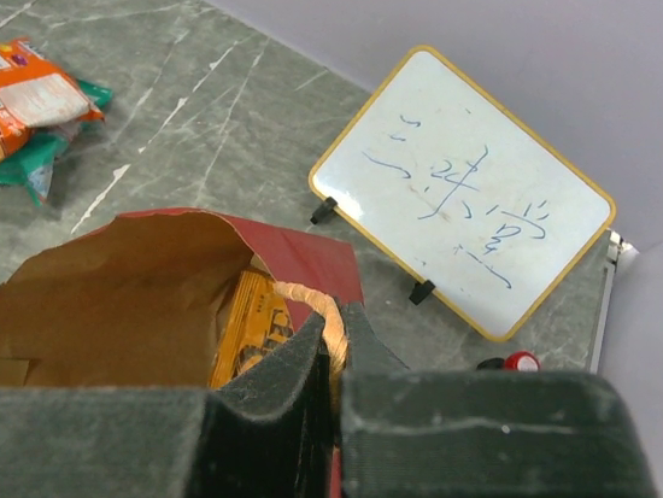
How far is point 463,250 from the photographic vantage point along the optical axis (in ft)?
1.75

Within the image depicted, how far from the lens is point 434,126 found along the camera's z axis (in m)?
0.53

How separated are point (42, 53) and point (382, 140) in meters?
0.41

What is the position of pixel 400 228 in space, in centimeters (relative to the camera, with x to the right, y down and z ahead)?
(8.0, -2.3, 53.9)

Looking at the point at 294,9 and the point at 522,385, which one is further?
the point at 294,9

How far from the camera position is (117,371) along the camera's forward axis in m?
0.42

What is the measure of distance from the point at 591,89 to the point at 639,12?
0.10 metres

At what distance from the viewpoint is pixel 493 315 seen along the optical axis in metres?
0.53

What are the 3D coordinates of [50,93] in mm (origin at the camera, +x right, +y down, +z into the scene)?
(-279, -154, 484)

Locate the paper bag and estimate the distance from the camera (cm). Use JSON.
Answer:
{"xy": [111, 292], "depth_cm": 37.6}

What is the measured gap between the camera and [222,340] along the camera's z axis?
16.53 inches

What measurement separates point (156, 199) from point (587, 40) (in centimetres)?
49.6

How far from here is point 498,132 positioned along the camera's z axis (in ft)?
1.72

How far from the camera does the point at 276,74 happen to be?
0.64m

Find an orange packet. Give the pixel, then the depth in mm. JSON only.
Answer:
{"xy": [245, 324], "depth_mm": 418}

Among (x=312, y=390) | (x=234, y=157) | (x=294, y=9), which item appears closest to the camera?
(x=312, y=390)

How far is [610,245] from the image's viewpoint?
0.68 metres

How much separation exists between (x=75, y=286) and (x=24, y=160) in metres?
0.21

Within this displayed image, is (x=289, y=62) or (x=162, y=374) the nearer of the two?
(x=162, y=374)
